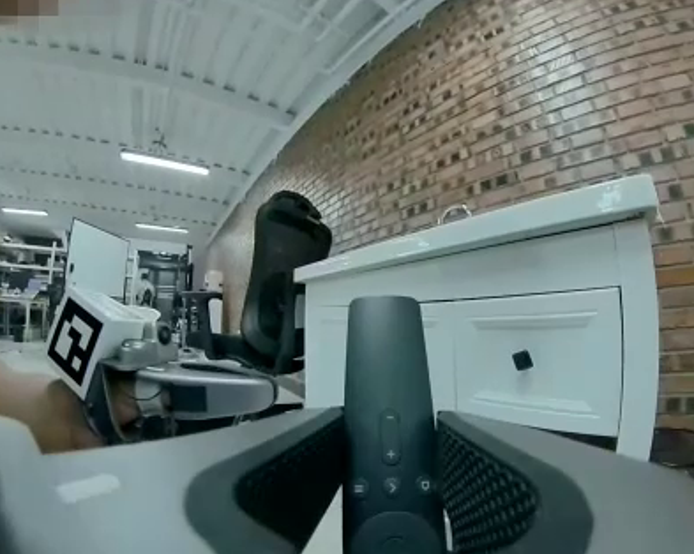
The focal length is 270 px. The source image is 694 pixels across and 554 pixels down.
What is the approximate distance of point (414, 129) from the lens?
1.244 meters

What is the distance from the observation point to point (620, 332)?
0.249 meters

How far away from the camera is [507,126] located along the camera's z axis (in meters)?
0.832

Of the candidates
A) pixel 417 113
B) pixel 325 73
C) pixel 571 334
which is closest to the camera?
pixel 571 334

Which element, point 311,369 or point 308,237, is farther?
point 308,237

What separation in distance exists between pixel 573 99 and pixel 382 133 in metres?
1.028

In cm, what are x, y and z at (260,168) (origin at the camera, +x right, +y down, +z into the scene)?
(-121.0, -147.8, 352.3)

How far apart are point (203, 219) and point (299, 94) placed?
11.125 ft

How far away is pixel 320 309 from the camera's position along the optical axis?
918 mm

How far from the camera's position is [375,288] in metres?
0.694

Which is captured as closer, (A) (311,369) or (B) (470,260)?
(B) (470,260)

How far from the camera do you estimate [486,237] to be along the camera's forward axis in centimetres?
40.8

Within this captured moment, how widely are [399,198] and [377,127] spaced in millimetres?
552

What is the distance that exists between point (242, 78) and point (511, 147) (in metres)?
2.696

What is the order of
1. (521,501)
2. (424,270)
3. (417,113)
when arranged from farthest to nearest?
1. (417,113)
2. (424,270)
3. (521,501)

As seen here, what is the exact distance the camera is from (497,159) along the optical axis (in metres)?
0.872

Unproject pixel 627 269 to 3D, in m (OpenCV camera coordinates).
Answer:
(0.381, -0.013, 0.247)

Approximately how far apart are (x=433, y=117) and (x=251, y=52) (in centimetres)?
198.5

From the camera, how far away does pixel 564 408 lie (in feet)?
0.984

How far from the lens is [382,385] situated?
0.108m

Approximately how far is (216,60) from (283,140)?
1.107 meters

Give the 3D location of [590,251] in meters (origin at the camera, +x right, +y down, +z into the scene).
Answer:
(0.353, -0.040, 0.294)
